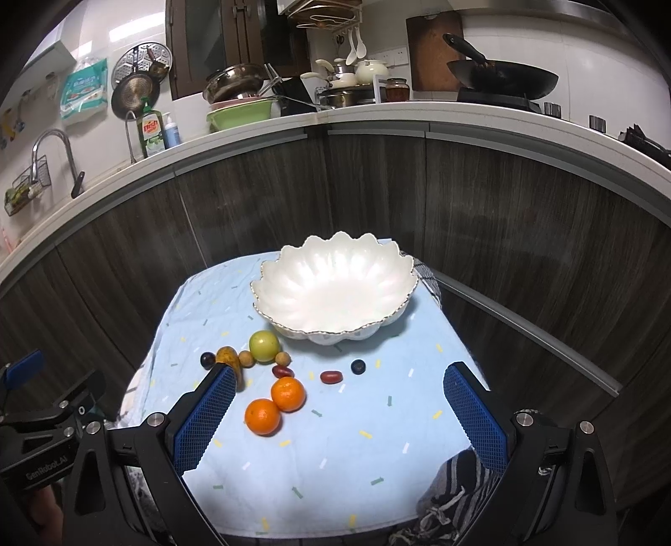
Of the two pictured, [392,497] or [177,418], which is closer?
[177,418]

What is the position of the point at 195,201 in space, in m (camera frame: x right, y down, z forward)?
(-0.380, -0.230, 0.577)

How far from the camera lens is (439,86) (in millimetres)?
759

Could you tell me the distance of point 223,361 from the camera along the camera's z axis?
0.33 meters

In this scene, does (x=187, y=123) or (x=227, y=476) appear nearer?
(x=227, y=476)

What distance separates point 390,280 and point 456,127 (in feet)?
1.07

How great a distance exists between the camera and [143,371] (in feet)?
1.20

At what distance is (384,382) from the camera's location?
1.091 ft

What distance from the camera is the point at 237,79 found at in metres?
0.69

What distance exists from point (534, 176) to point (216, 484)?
63.9 centimetres

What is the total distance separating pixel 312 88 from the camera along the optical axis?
1.01 m

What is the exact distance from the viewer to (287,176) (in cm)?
71.0

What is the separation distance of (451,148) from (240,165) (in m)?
0.53

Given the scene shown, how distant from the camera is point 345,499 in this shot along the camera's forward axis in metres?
0.21

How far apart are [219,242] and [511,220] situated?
718 millimetres

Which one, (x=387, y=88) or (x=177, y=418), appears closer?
(x=177, y=418)

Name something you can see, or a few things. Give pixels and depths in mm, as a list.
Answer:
- white scalloped bowl (335, 286): 518 mm
- dark berry (358, 366): 350 mm

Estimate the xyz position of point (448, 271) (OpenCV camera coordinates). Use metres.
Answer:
(0.258, -0.040, 0.568)
